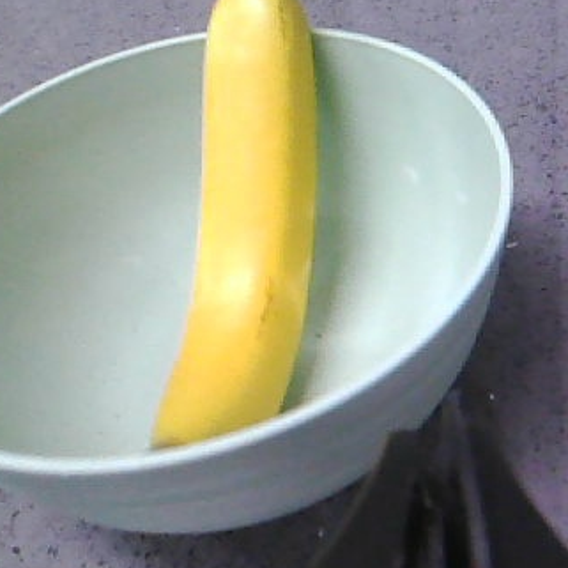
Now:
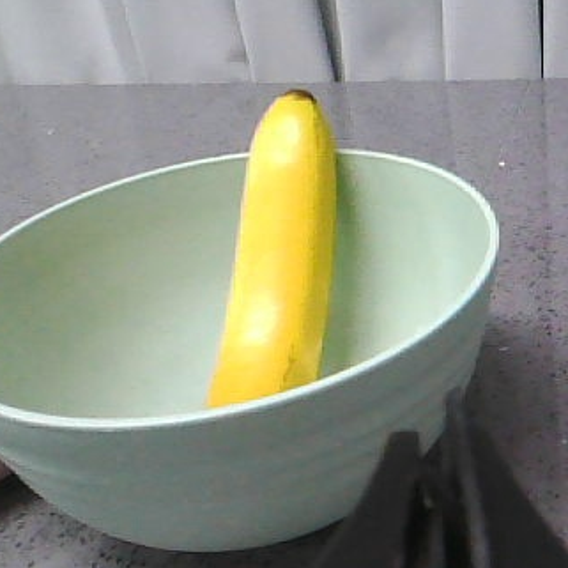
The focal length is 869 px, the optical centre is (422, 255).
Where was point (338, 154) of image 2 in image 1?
[315, 36]
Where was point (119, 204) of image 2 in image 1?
[63, 99]
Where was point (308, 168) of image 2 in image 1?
[282, 63]
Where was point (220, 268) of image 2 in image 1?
[190, 161]
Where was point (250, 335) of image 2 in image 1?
[227, 274]
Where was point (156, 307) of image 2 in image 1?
[121, 212]
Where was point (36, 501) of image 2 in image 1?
hidden
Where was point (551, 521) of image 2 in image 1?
[563, 466]
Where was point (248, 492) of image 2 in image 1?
[234, 499]
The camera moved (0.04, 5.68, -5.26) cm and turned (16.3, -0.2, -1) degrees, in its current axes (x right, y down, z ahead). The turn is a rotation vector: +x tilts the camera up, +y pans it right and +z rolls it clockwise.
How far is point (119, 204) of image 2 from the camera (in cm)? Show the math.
Match in image 1: (63, 99)
Lens distortion: small
Without the rotation = (63, 99) rotated by (-16.3, 0.2, 1) degrees = (71, 342)
Shift in y = 342 - 204 = 138 px
Pixels from centre = 342 - 255 = 87 px
Depth = (focal length * move down - pixels from centre * move ahead) / shift = (869 * 5.68 - 87 * (-5.26)) / 138 = (4935.92 - (-457.62)) / 138 = 5393.54 / 138 = 39.1 cm
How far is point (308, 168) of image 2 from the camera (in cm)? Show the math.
Match in image 1: (282, 63)
Lens distortion: small
Without the rotation = (282, 63) rotated by (-16.3, 0.2, 1) degrees = (289, 311)
Shift in y = 311 - 168 = 143 px
Pixels from centre = 311 - 255 = 56 px
Depth = (focal length * move down - pixels from centre * move ahead) / shift = (869 * 5.68 - 56 * (-5.26)) / 143 = (4935.92 - (-294.56)) / 143 = 5230.48 / 143 = 36.6 cm
